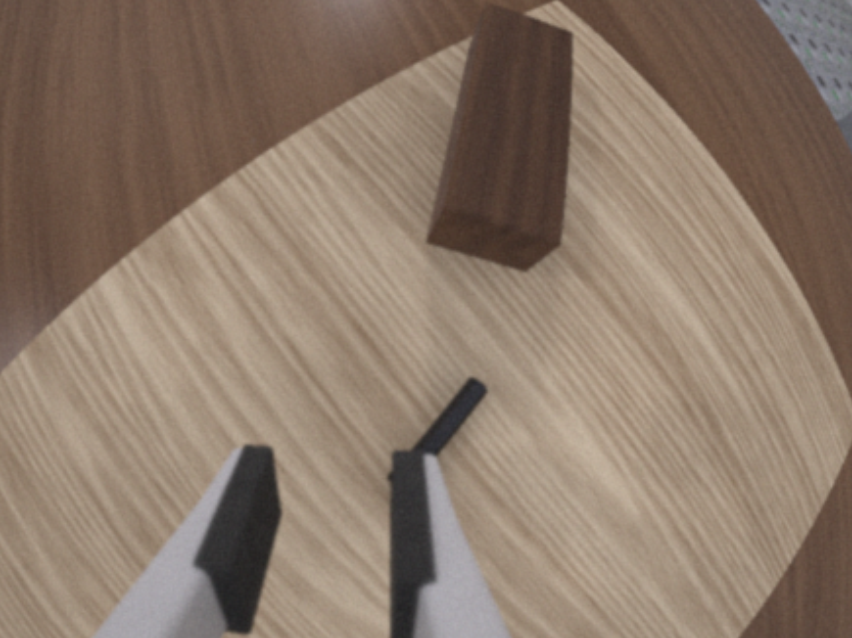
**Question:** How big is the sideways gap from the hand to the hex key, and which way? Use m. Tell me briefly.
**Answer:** Should be 0.030 m to the right.

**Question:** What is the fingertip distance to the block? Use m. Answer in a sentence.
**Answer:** Distance is 0.107 m.

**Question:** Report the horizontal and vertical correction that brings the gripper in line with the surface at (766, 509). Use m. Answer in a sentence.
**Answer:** It needs 0.181 m to the right and 0.063 m down.

